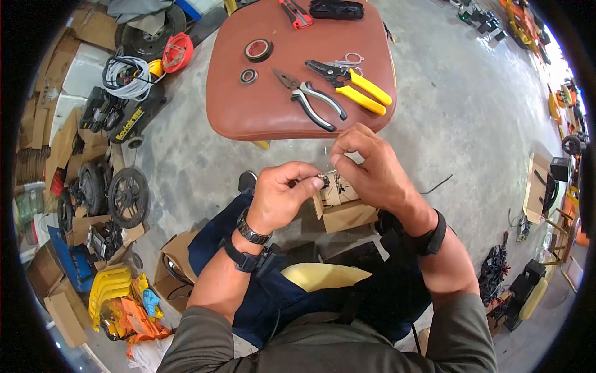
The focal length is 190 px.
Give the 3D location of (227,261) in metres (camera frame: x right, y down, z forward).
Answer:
(-0.122, 0.116, 0.276)

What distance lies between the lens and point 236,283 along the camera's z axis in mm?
278

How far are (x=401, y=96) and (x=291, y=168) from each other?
28.83 inches

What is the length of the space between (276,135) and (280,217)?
0.155 meters

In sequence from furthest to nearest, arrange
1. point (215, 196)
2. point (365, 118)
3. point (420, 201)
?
point (215, 196), point (365, 118), point (420, 201)

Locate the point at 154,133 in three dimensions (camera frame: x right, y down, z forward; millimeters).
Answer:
(-903, -339, 863)

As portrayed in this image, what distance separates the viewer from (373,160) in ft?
0.706

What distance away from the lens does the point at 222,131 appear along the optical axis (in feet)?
1.116

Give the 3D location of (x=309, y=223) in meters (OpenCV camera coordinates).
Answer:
(0.028, 0.149, 0.835)

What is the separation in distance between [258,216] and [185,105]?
37.28 inches

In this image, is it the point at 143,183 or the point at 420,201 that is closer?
the point at 420,201

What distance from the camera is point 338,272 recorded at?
1.756 feet

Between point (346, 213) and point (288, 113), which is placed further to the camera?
point (346, 213)

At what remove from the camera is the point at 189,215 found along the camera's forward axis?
0.894 metres

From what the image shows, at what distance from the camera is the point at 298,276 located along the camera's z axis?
1.721 feet

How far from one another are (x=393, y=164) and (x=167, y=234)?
124.4cm

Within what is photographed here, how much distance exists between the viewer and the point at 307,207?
2.781 feet

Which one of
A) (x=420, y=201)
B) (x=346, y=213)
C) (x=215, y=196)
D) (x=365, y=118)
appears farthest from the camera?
(x=215, y=196)

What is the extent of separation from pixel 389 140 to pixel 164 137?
3.806 ft

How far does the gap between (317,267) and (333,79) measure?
51.6cm

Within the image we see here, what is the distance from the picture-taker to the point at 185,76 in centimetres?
80.1

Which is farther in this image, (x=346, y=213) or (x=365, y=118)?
(x=346, y=213)

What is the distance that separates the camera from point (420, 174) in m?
0.715
